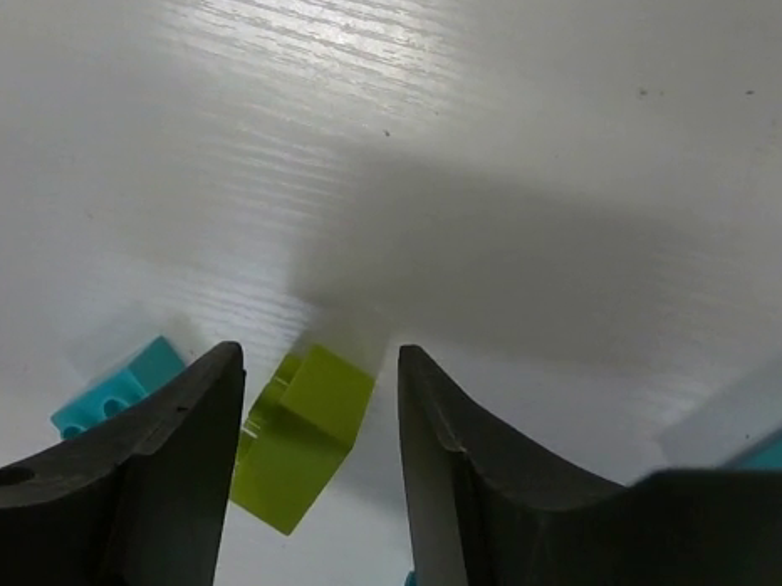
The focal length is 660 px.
What lateral offset separates the green brick at pixel <299, 439> from the gripper's fingertips in centimetres?
=> 0.4 cm to the left
What distance separates the green brick at pixel <299, 439> from the camera in centimetres?
=> 14.5 cm
